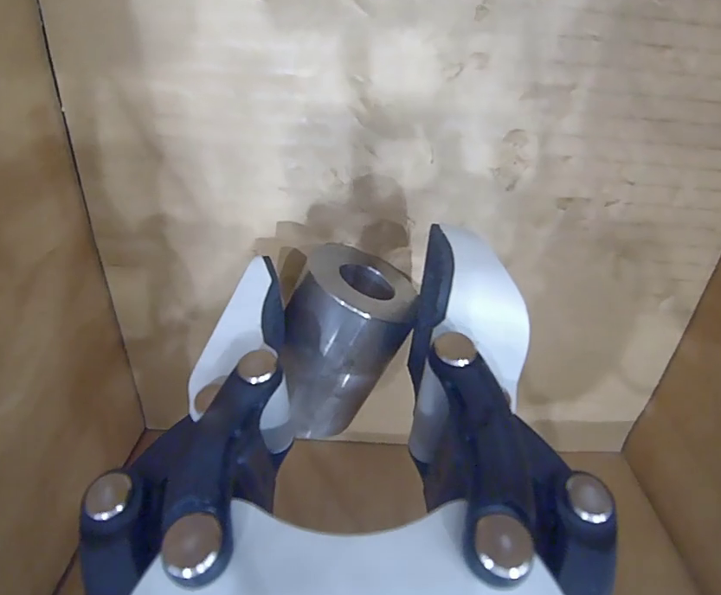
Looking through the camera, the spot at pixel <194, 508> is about 2.8 inches away.
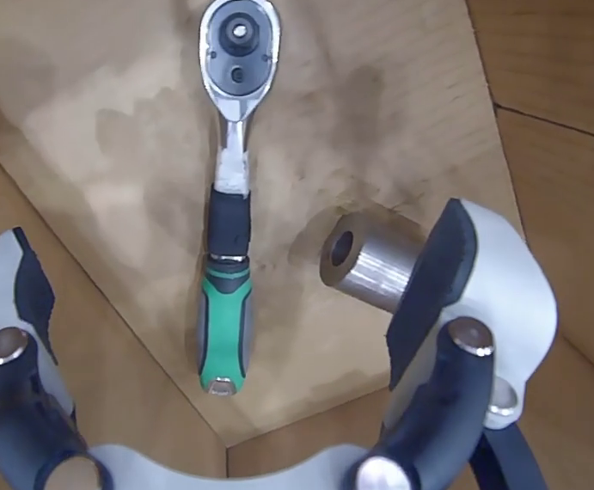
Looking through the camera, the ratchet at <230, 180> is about 7.9 inches away.
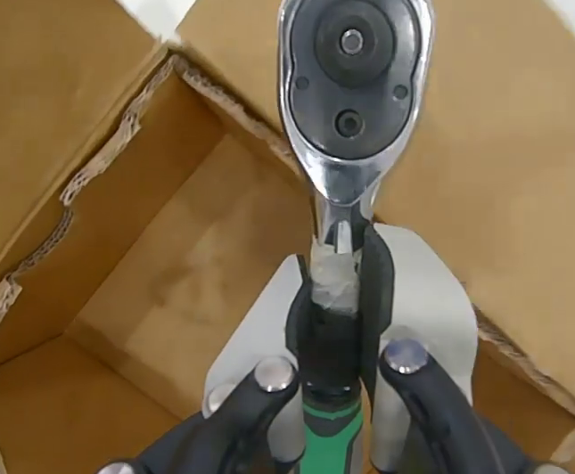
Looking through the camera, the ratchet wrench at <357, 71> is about 3.8 inches away.
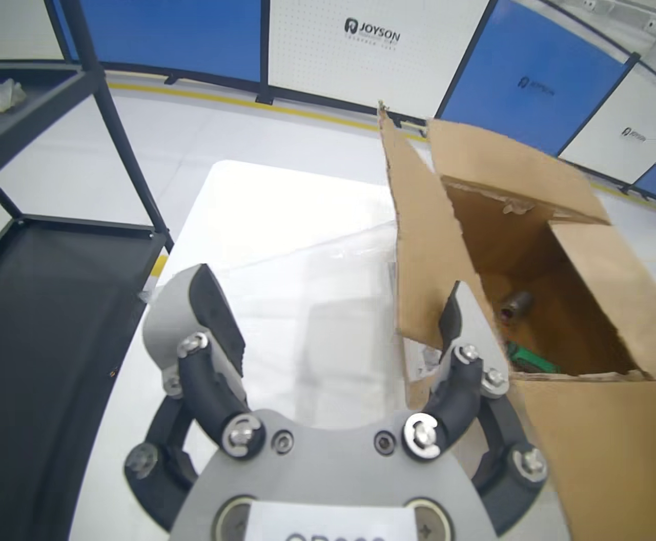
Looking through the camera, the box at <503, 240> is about 14.3 inches away.
